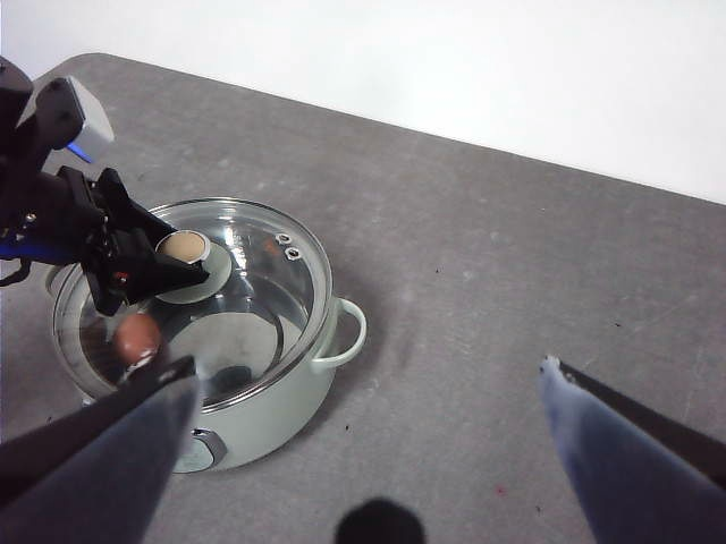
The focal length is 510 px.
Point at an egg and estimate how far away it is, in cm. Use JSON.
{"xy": [137, 337], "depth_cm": 50.3}
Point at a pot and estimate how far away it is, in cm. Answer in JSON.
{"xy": [261, 340], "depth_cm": 53.8}
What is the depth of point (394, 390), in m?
0.553
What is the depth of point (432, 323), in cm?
61.3
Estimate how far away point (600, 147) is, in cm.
77.9
